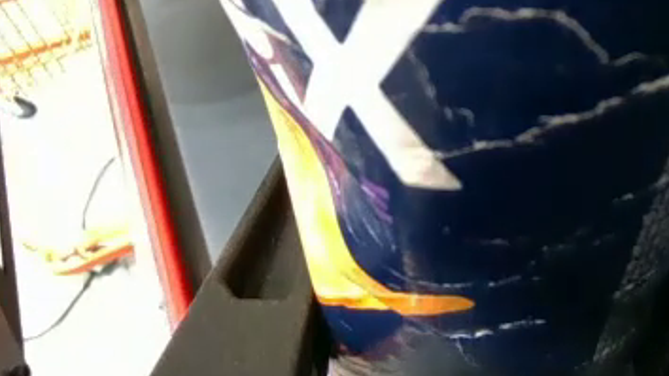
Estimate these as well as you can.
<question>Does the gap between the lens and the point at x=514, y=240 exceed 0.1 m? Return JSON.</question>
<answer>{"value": false}</answer>
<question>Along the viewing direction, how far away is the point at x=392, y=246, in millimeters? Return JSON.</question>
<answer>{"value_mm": 65}</answer>
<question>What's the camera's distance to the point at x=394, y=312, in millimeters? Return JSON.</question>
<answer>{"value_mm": 74}</answer>
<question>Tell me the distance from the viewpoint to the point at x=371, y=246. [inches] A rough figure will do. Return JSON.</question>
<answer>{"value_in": 3}</answer>
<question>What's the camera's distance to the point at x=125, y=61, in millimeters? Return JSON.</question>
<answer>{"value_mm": 308}</answer>
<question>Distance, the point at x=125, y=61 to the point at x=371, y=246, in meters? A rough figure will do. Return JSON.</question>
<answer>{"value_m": 0.27}</answer>
